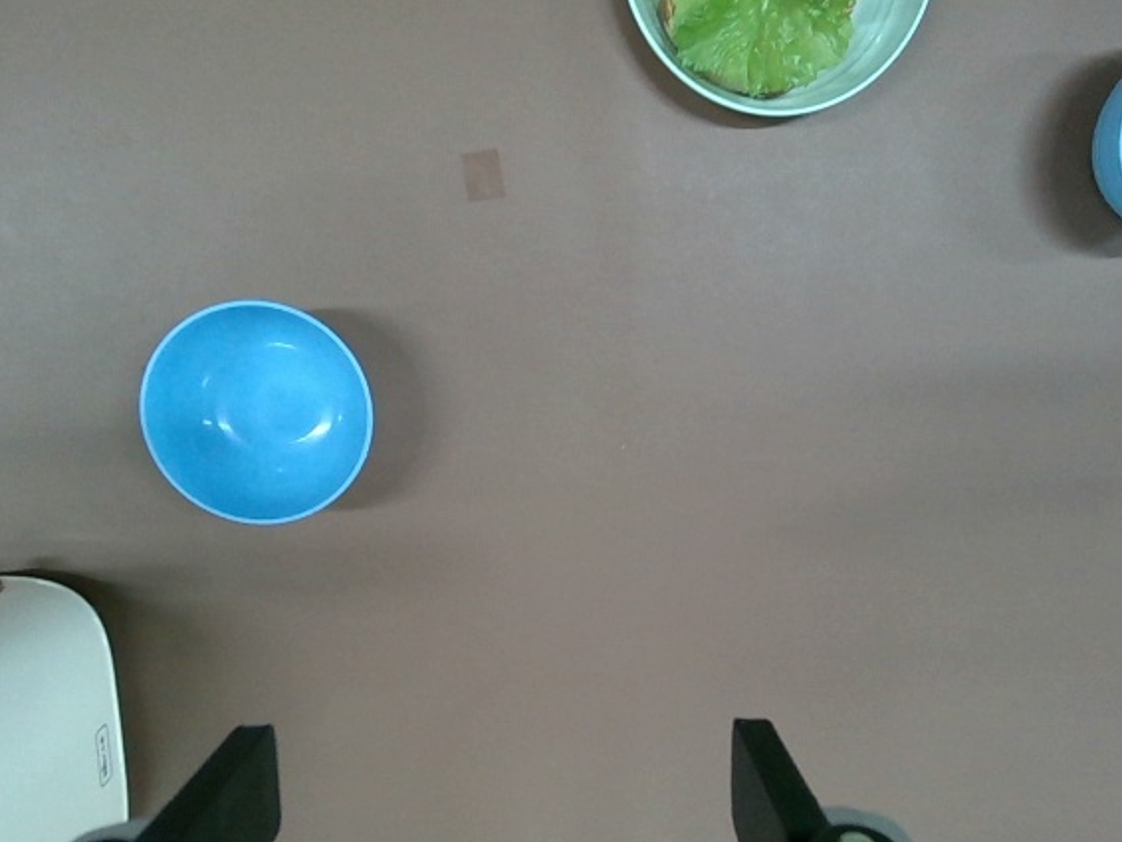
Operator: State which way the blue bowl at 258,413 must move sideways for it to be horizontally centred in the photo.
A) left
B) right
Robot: B
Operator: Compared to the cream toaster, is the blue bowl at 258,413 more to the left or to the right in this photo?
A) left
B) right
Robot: B
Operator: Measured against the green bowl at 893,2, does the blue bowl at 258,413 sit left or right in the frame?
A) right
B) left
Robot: B
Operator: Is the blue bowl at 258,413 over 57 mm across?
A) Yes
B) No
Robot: A
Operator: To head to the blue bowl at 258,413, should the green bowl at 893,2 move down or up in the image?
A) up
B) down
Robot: B
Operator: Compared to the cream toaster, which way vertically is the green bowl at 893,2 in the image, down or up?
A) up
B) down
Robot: A
